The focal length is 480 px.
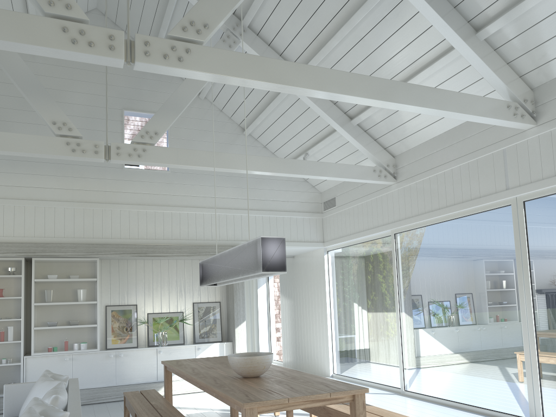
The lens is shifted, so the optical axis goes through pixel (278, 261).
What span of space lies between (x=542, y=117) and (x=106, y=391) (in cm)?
672

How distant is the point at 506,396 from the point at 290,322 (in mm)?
5637

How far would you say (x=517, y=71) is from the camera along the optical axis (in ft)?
16.0

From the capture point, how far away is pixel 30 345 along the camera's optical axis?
7552 mm

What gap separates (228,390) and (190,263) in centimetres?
520

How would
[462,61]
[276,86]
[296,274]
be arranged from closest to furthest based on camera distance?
[276,86], [462,61], [296,274]

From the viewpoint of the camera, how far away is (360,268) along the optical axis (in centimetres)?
804

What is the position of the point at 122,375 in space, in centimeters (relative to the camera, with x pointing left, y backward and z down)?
(243, -748, 179)

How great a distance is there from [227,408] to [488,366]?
3.35m

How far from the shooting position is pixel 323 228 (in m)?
9.07

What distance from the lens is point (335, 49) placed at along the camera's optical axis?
5.90 metres

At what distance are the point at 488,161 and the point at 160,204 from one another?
16.4ft

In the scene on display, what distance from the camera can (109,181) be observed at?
765 cm

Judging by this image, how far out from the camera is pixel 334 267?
8860 mm

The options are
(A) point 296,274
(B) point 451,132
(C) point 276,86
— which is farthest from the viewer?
(A) point 296,274

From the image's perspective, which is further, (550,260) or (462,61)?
(462,61)

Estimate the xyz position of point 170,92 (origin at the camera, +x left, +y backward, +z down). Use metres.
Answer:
(1.84, -8.19, -2.88)

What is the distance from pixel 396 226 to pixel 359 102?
10.4ft

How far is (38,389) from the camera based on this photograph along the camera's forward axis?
15.2ft

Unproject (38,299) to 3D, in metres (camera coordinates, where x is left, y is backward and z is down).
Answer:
(3.76, -7.51, 0.61)

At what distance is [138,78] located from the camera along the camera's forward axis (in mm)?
8002

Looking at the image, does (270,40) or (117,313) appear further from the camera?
(117,313)
